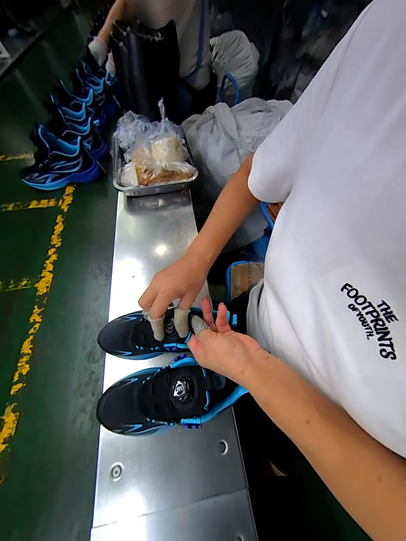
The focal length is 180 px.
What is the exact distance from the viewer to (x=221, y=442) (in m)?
0.308

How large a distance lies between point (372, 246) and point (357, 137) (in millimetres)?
85

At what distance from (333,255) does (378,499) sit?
0.208 metres

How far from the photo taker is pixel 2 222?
558mm

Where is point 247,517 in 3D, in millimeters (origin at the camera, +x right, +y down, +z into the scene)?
(68, 379, 271)

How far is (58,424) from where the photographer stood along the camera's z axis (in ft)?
1.081

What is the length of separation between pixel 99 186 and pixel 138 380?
651 mm

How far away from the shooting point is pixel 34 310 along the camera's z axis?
42.1 centimetres

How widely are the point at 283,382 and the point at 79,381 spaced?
39.0 cm

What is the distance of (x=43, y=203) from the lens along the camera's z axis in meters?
0.582

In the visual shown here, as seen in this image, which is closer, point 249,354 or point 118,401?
point 249,354

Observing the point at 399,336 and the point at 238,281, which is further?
the point at 238,281

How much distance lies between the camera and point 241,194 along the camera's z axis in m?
0.297

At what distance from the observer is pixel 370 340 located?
137 millimetres

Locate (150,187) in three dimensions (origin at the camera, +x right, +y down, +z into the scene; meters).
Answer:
(-0.159, -0.250, 0.533)

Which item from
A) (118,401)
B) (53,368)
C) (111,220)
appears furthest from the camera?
(111,220)

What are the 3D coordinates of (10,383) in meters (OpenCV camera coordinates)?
(-0.387, 0.227, 0.355)

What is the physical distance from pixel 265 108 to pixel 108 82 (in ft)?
2.765

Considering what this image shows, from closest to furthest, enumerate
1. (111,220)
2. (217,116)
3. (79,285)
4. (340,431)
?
1. (340,431)
2. (79,285)
3. (111,220)
4. (217,116)

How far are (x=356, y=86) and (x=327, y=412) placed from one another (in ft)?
0.960

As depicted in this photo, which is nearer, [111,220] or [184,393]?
[184,393]

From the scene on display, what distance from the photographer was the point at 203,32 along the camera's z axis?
0.996m

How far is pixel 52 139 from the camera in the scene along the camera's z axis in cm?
54.6
